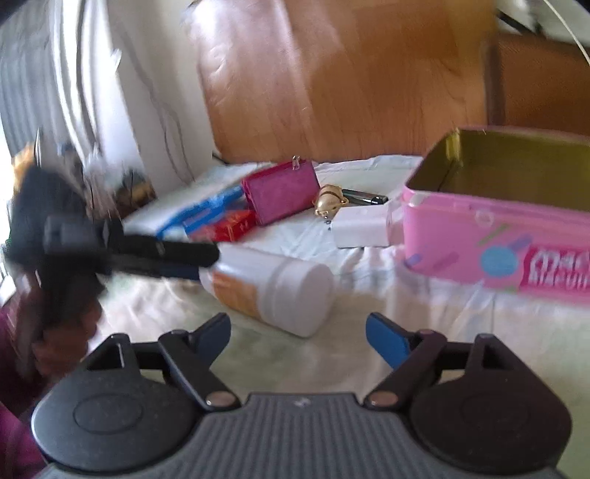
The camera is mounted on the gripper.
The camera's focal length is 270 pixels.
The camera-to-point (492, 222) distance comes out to 0.15 m.
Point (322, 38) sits 0.42 m from the camera.
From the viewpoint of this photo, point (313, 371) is 0.15 m away.
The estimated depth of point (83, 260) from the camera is 0.14 m.
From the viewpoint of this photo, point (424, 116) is 0.44 m away.
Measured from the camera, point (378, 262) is 0.23 m away.
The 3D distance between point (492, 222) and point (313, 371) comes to 0.15 m.
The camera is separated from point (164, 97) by 0.75 m.
